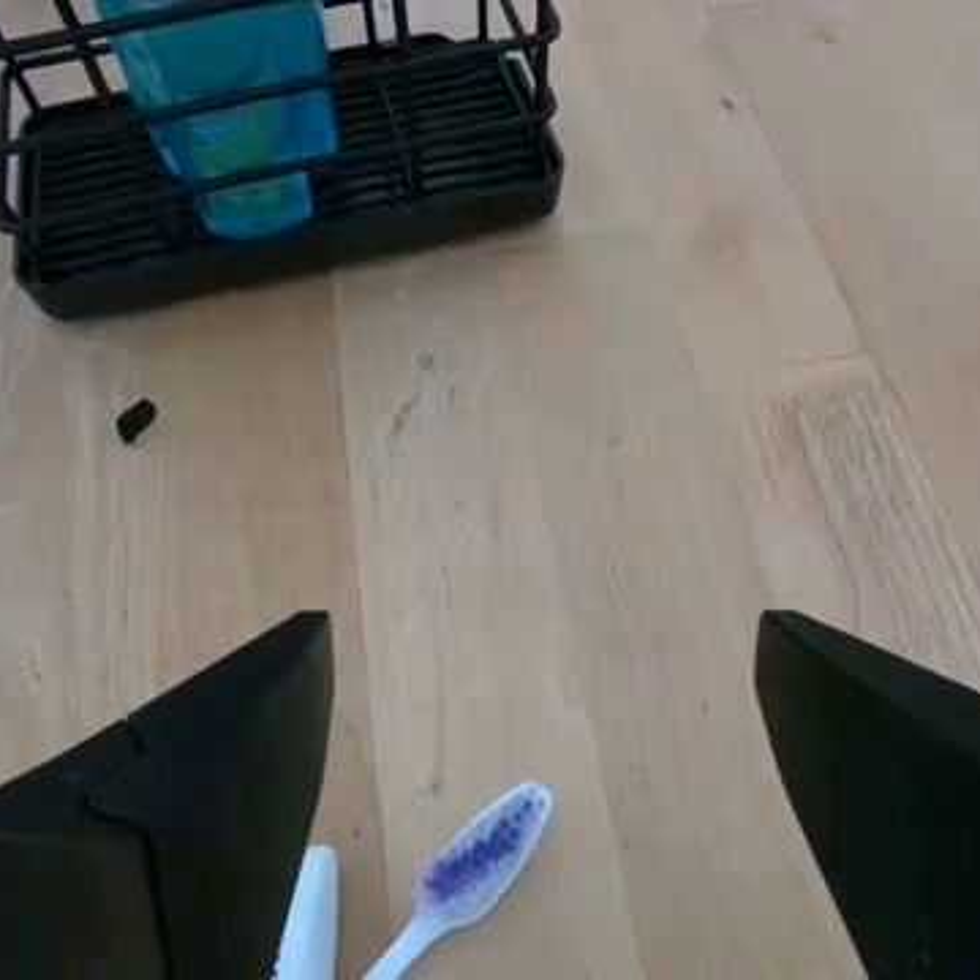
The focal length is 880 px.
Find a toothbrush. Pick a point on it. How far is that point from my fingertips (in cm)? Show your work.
Where the fingertips would meet: at (543, 641), depth ≈ 10.9 cm
Toothbrush: at (469, 875), depth ≈ 16.2 cm
Ahead = object depth − fingertip depth = 16.2 − 10.9 = 5.3 cm
Right of the fingertips ≈ -0.8 cm
Down from the fingertips ≈ 5.2 cm
Straight-line distance = √(ahead² + right² + down²) = √(5.3² + (-0.8)² + 5.2²) = 7.5 cm
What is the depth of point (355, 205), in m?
0.248
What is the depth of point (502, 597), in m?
0.205
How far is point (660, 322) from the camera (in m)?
0.243
